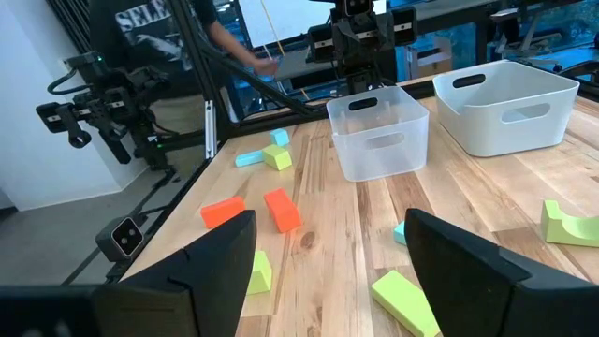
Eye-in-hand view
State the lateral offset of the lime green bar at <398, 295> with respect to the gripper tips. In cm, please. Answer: right 6.9
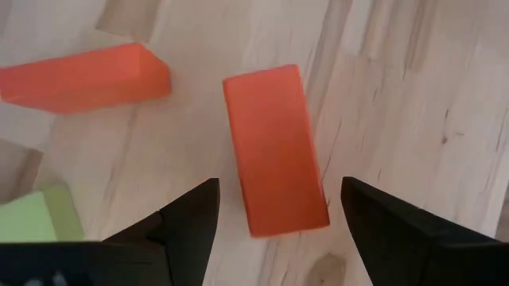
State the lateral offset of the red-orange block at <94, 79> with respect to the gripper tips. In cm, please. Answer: left 7.8
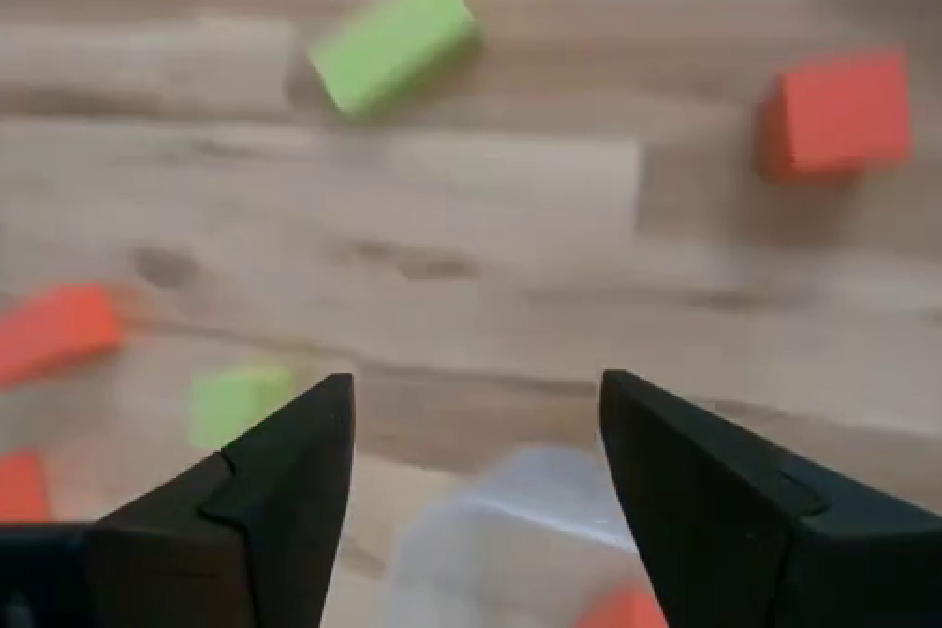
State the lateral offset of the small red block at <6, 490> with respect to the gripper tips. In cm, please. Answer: left 21.3
